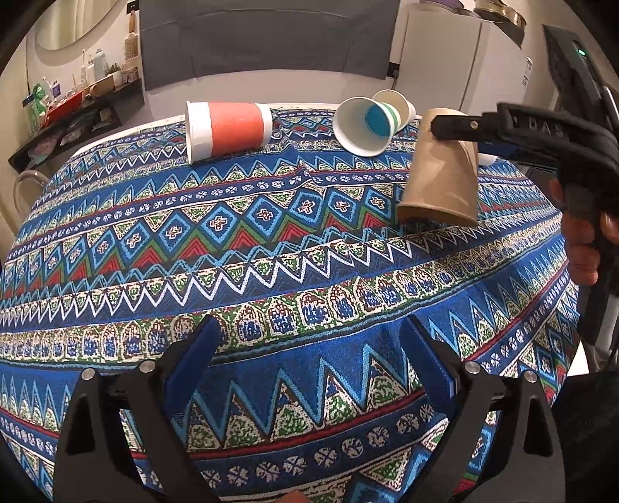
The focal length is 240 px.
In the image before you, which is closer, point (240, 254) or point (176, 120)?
point (240, 254)

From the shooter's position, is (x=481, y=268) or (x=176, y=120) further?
(x=176, y=120)

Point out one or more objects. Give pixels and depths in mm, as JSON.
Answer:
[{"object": "cup", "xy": [439, 182], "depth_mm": 143}, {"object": "patterned table", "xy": [271, 247], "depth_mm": 164}]

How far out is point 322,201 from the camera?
201 mm

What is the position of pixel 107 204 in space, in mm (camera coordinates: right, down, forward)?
(-209, -49, 179)

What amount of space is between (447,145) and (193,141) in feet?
0.714

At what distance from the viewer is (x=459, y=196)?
0.454 ft

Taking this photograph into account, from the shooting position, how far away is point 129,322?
112 mm

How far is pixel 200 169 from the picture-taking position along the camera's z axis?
0.734 ft

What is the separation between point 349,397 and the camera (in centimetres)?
10.4

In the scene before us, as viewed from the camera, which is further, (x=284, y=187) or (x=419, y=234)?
(x=284, y=187)

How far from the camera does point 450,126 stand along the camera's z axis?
0.128 meters

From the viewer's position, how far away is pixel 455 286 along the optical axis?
15.7 cm

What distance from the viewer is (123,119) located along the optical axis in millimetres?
554

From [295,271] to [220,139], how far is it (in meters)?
0.157

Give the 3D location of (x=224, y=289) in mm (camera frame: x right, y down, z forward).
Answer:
(-52, 23, 139)

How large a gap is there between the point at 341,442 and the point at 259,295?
3.74 inches

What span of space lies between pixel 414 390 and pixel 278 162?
237 millimetres
